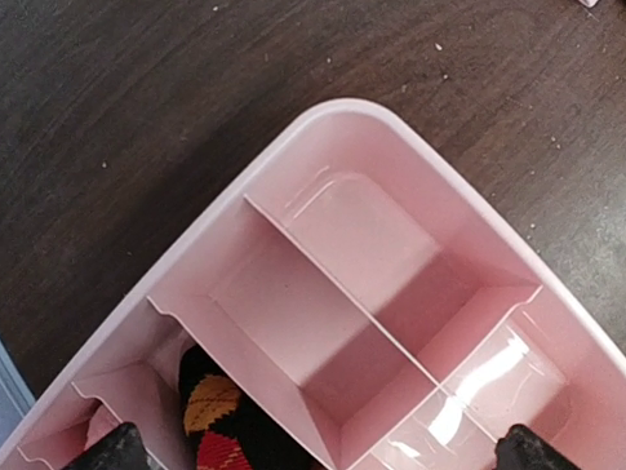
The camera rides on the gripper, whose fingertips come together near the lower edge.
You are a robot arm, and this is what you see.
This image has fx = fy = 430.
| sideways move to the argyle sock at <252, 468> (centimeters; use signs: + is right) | -3 |
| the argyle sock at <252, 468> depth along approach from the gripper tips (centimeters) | 5 |
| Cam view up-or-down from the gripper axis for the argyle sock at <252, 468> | down |
